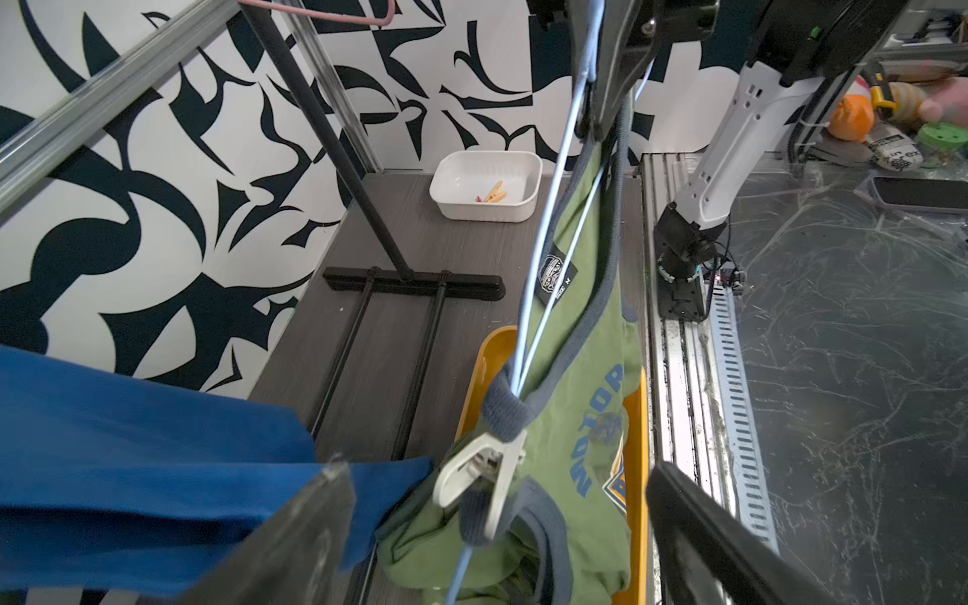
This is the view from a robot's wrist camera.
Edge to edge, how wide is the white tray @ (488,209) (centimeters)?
I'd estimate 25.2 centimeters.
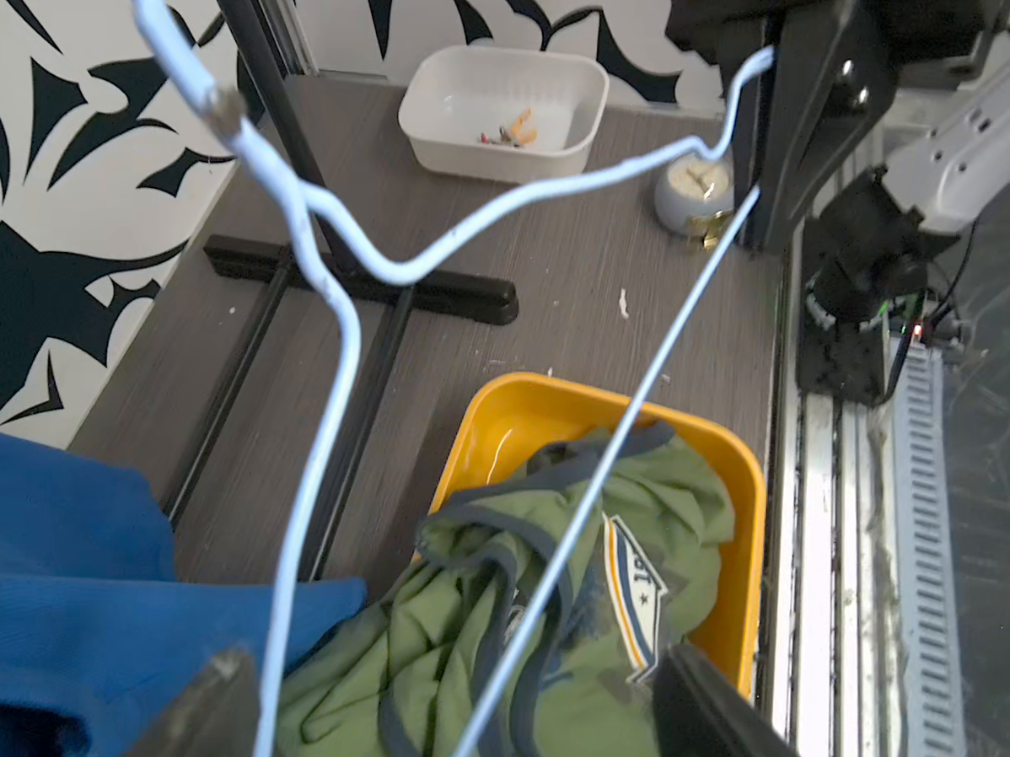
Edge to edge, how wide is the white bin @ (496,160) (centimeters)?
I'd estimate 24.9 centimeters.
